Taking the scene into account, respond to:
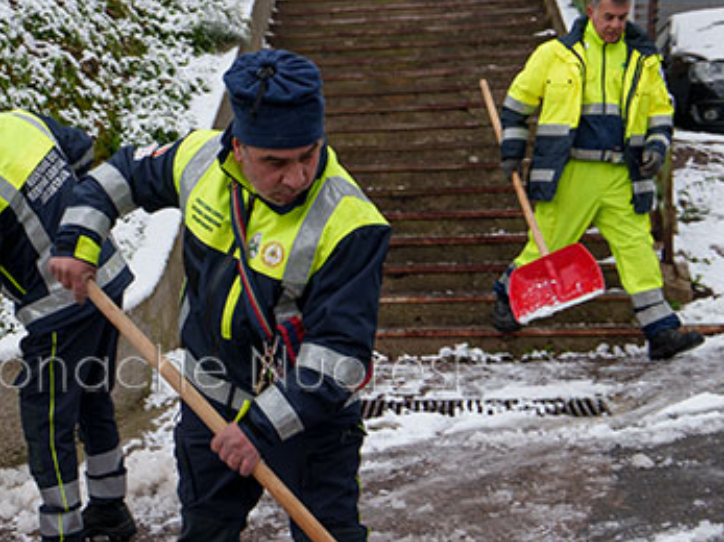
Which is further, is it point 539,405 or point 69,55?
point 69,55

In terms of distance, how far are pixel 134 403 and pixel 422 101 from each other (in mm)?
4649

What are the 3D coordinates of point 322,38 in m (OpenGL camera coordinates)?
(-0.40, 2.14, -10.86)

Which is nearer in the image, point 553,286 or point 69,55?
point 553,286

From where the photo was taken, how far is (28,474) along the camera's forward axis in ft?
16.1

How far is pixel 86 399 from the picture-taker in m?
4.13

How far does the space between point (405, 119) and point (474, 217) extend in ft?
5.41

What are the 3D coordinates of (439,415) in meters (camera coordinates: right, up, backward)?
(0.36, -0.70, -5.62)

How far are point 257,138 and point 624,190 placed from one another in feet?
14.4

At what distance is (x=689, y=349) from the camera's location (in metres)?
6.69

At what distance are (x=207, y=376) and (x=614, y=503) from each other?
2.11 m

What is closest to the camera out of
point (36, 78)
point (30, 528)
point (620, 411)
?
point (30, 528)

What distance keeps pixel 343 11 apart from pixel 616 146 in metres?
5.58

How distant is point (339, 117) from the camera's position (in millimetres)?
9279

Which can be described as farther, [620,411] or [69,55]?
[69,55]

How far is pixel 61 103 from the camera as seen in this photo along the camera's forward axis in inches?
289

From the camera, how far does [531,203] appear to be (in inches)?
273

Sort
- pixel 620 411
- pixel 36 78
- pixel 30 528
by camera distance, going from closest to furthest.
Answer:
pixel 30 528
pixel 620 411
pixel 36 78

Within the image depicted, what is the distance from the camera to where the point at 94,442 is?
421 centimetres

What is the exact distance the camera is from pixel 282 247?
106 inches

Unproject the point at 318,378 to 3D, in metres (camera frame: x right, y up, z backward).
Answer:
(-0.10, -0.24, -2.56)

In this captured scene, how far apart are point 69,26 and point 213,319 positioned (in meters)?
5.92

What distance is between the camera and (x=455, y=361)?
6718 mm
